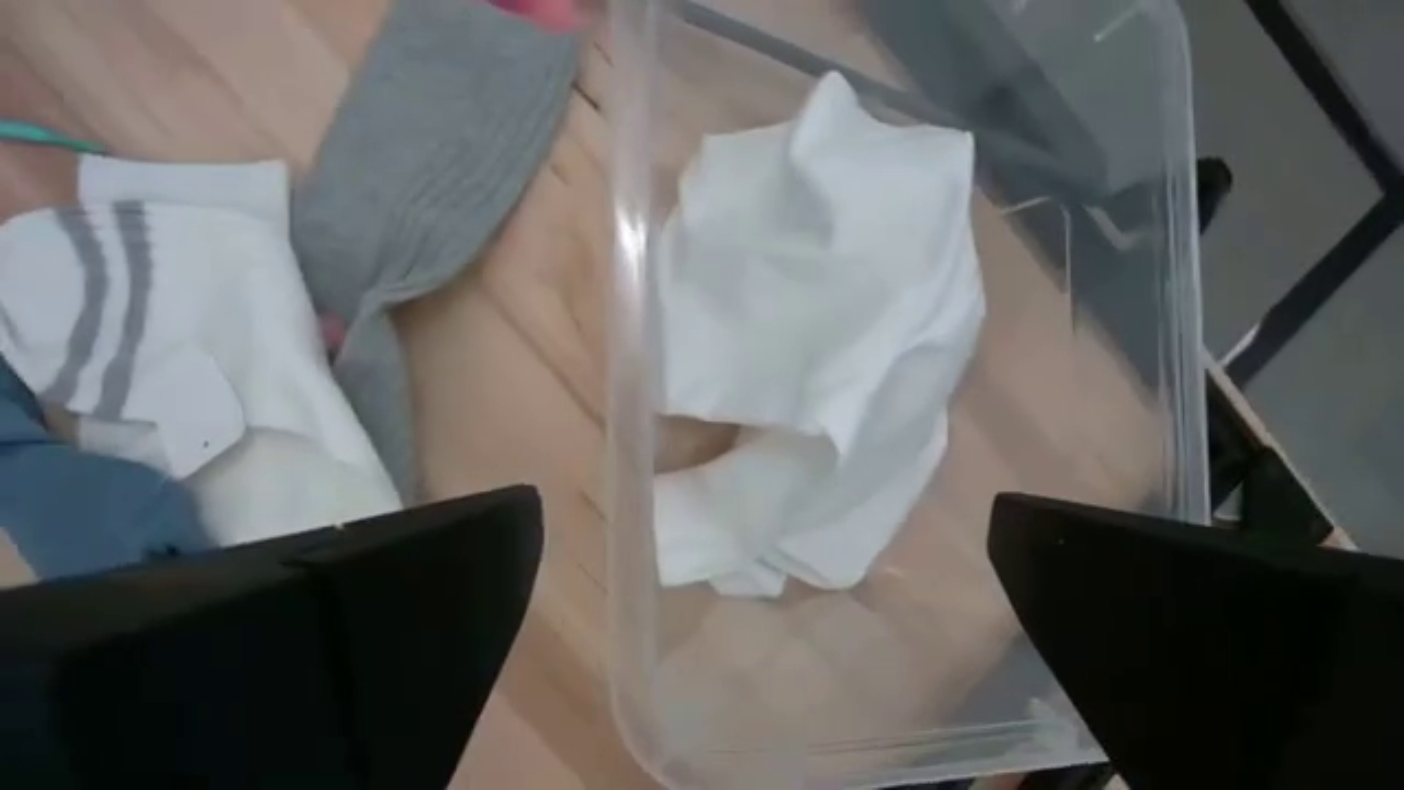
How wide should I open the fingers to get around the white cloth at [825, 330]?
128 mm
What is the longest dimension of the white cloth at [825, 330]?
220 mm
